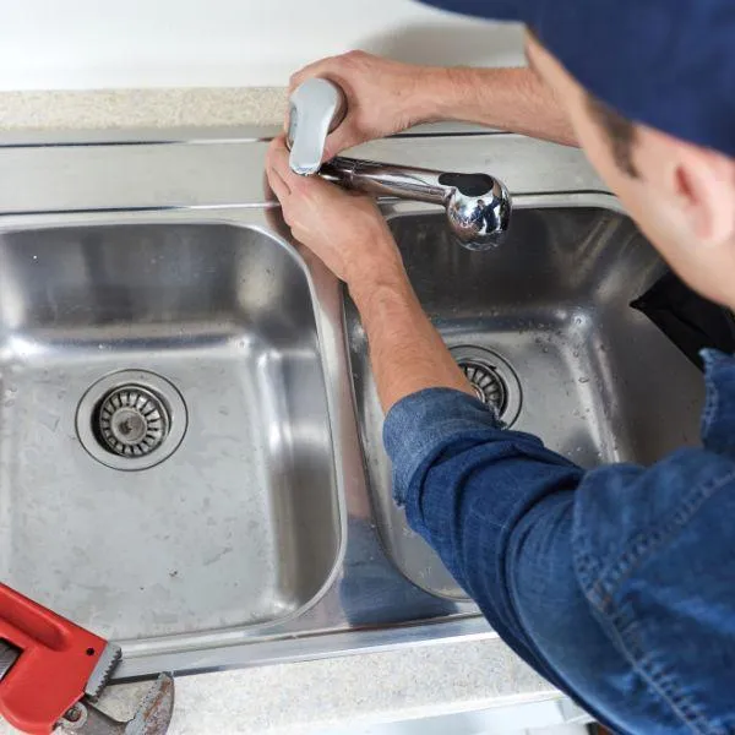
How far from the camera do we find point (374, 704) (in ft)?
2.00

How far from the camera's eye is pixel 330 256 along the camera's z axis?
30.3 inches

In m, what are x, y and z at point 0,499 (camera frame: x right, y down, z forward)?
(-0.37, 0.13, 0.81)

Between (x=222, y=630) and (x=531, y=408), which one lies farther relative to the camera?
(x=531, y=408)

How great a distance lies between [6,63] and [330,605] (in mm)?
587

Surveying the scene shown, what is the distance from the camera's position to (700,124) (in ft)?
1.07

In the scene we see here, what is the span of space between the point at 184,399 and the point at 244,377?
7cm

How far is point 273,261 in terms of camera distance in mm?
826

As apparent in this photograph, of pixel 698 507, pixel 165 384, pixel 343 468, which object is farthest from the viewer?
pixel 165 384

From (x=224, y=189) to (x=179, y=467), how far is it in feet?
0.96

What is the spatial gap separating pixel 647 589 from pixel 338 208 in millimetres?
469

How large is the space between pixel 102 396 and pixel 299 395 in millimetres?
213

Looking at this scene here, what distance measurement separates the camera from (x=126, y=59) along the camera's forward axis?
2.60ft

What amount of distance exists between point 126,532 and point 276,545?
150 millimetres

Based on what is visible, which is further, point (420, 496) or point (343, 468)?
point (343, 468)

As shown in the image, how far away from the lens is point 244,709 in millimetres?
597

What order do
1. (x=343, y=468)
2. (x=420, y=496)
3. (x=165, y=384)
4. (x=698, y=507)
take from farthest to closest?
(x=165, y=384), (x=343, y=468), (x=420, y=496), (x=698, y=507)

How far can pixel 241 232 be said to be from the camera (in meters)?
0.80

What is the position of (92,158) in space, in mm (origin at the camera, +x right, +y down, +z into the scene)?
(-268, -203, 792)

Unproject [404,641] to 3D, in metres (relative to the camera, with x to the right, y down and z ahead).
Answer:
(0.03, 0.22, 0.64)

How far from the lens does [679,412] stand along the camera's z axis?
2.91 ft

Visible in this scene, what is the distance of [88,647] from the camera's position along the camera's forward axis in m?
0.58

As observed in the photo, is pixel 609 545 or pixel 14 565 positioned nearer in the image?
pixel 609 545
